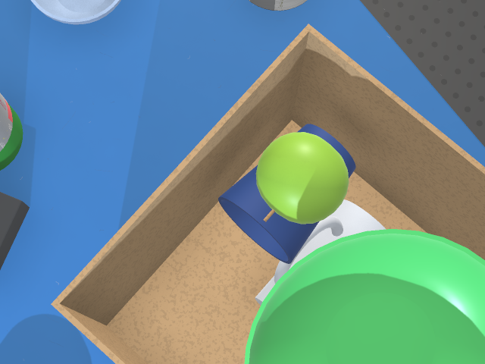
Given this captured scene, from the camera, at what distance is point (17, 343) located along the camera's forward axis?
0.811 metres

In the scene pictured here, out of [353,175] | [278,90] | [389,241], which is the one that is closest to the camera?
[389,241]

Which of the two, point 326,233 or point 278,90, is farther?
point 326,233

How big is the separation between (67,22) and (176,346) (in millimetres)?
310

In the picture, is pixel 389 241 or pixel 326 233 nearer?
pixel 389 241

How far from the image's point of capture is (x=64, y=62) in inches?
34.18

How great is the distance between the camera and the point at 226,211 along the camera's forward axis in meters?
0.737

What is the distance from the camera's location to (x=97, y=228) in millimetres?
833

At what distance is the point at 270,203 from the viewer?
2.122ft

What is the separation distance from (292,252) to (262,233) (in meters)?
0.057

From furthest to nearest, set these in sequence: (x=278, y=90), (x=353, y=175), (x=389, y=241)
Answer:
(x=353, y=175)
(x=278, y=90)
(x=389, y=241)

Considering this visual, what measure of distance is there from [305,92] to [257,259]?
163mm

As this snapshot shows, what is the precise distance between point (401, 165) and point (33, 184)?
0.337m

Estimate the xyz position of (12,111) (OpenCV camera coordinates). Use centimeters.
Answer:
(-20.7, -6.4, 82.5)

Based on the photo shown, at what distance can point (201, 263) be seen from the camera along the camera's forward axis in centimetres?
82.4

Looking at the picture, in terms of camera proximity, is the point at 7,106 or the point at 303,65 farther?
the point at 7,106

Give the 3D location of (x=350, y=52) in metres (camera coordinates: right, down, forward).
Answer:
(0.102, -0.123, 0.871)

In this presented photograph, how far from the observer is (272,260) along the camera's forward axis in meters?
0.825

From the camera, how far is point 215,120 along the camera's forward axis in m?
0.856

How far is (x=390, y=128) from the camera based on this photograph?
26.79 inches

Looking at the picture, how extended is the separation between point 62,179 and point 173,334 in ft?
0.576

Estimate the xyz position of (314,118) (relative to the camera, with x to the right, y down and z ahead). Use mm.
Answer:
(63, -55, 798)

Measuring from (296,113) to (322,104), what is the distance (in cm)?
7.6
